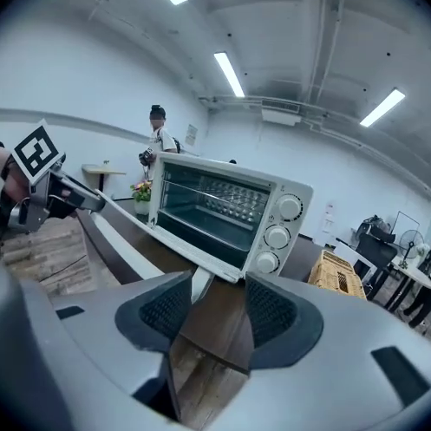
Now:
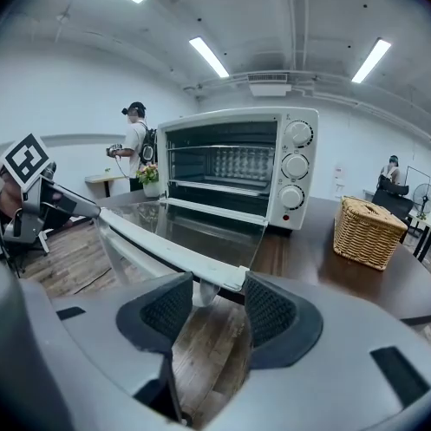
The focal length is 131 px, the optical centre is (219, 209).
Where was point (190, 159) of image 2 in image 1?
[184, 189]
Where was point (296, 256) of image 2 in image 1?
hidden
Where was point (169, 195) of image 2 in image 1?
[157, 223]
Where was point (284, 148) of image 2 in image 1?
[271, 218]
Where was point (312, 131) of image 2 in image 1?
[302, 207]
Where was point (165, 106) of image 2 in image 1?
[178, 111]
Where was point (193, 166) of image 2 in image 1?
[187, 195]
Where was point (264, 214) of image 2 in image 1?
[240, 268]
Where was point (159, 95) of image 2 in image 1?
[174, 100]
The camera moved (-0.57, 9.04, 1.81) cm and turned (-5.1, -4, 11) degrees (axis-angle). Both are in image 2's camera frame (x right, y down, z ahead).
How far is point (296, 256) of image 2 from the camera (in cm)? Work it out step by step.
Match in image 1: hidden, so can't triangulate
Depth ≈ 21.4 cm
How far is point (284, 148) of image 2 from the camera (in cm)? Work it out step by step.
Match in image 1: (271, 218)
Lens distortion: too large to triangulate
Depth ≈ 22.2 cm
